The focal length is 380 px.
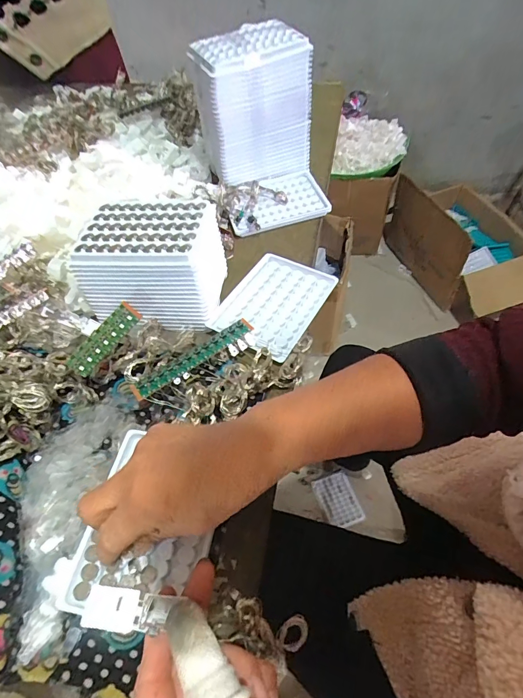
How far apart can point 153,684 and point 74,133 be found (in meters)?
0.587

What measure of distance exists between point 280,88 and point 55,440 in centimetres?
47.1

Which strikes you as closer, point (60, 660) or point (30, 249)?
point (60, 660)

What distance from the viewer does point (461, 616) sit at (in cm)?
29.2

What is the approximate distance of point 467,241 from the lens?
1.199m

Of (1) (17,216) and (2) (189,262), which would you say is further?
(1) (17,216)

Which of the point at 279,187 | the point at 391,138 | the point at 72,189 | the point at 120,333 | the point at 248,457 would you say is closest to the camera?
the point at 248,457

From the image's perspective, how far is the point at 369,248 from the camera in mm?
1436

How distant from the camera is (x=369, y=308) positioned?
4.312 ft

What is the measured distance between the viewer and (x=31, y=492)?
0.996ft

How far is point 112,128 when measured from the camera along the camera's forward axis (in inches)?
20.66

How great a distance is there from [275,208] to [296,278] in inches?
5.16

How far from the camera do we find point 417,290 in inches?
53.19

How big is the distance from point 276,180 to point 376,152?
93.7cm

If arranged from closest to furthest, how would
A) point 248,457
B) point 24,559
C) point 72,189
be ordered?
point 248,457 → point 24,559 → point 72,189

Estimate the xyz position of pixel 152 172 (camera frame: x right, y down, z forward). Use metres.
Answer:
(-0.145, -0.234, 0.502)

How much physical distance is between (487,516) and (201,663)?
262 millimetres

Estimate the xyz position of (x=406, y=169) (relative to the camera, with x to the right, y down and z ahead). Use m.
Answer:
(0.532, -0.658, 1.389)

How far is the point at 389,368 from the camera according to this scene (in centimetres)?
28.2

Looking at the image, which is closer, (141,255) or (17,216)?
(141,255)

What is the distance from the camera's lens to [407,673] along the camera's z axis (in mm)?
308

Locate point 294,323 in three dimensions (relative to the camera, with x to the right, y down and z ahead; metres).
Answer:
(0.034, -0.026, 0.394)

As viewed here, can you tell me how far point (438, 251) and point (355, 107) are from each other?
65.0 cm
